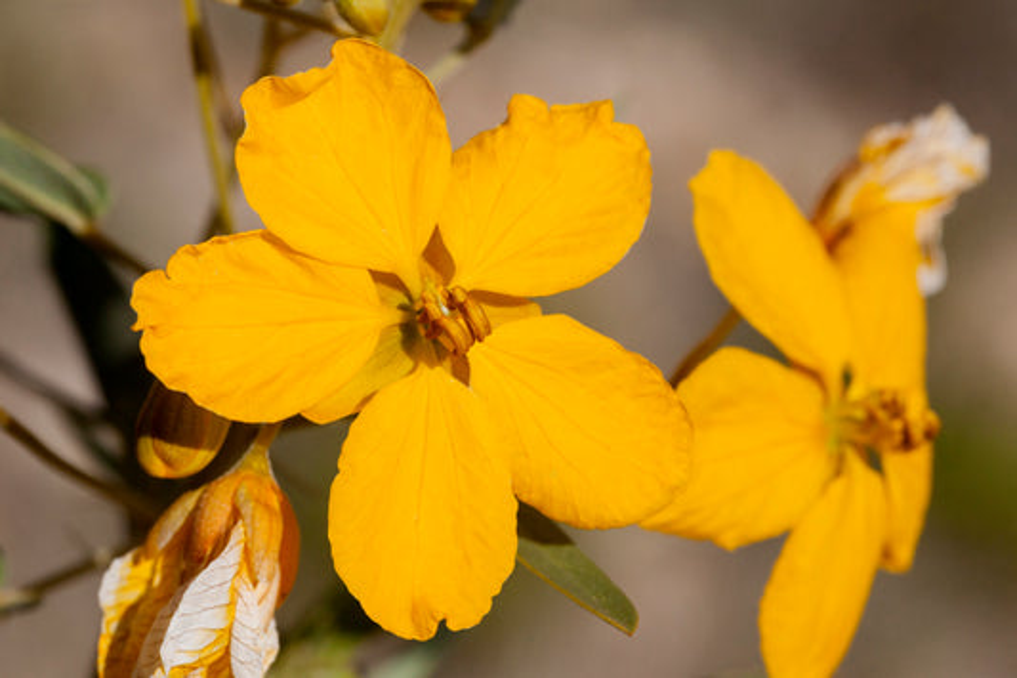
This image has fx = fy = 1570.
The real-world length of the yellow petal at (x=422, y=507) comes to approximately 0.5 in.
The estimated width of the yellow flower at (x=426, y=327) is 1.1 in.
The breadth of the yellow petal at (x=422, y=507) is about 0.4 in.
